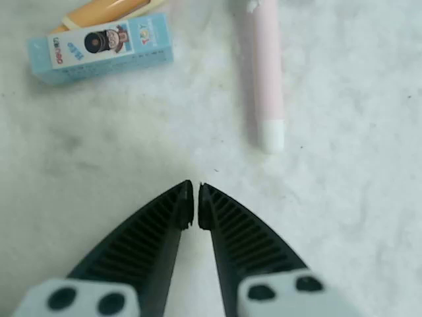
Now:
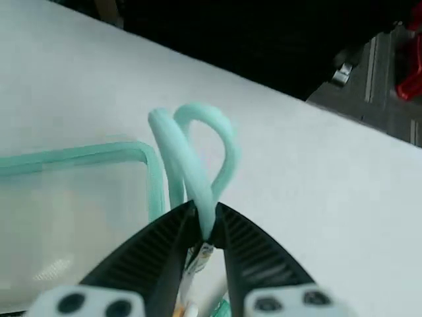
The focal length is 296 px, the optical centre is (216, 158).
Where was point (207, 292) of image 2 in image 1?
out of view
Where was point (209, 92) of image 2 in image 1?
out of view
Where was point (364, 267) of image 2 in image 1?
out of view
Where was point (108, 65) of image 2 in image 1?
out of view
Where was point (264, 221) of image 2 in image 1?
out of view
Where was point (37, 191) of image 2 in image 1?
out of view
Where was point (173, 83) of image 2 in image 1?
out of view
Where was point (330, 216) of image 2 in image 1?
out of view
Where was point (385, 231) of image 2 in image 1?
out of view
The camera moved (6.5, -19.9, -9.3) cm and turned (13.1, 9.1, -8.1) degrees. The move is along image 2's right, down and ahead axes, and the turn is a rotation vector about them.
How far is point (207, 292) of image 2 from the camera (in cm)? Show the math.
Same point in image 1: out of view, so can't triangulate
Depth by eye ≈ 28.4 cm
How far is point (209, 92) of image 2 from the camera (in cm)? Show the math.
Same point in image 1: out of view, so can't triangulate
Depth by eye ≈ 34.2 cm
